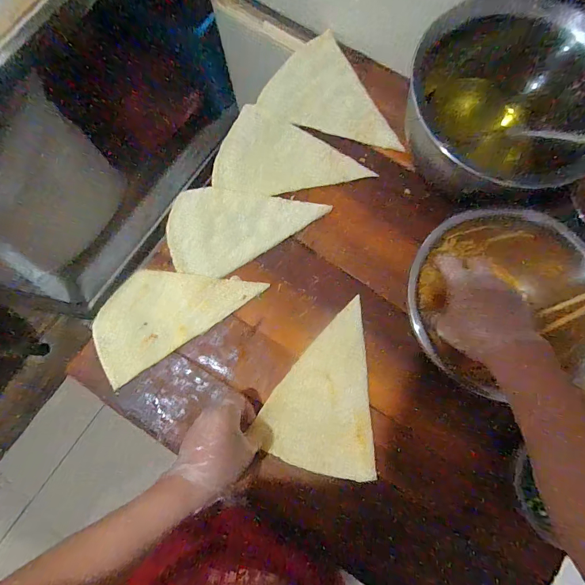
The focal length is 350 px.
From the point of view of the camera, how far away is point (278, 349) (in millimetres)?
512

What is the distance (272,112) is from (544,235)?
1.440ft

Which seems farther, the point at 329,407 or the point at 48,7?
the point at 48,7

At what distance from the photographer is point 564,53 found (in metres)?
0.437

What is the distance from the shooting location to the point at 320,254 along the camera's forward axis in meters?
0.531

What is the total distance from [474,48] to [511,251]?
0.285 metres

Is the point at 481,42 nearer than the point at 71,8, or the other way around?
the point at 481,42

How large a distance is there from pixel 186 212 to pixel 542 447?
0.543 meters

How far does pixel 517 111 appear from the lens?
1.607 ft

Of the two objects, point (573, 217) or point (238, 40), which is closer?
point (573, 217)

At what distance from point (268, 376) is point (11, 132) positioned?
67.3cm

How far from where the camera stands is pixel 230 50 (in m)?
0.780

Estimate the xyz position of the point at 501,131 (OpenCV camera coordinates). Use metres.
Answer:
(0.301, -0.231, 0.500)

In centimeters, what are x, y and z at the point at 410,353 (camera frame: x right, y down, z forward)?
(16.3, 8.5, 47.9)

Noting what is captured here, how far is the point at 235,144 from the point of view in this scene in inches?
21.85

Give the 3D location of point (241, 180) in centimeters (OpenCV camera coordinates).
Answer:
(-7.9, -17.5, 54.2)

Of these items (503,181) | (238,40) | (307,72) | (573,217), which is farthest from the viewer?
(238,40)

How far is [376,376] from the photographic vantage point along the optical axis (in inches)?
19.17

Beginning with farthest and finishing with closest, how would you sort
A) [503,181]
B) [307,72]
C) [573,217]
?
[307,72] > [503,181] > [573,217]

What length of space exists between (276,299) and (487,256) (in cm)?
30.8

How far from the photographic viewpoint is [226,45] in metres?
0.778

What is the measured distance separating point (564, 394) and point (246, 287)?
1.380ft

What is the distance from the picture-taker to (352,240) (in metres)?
0.531
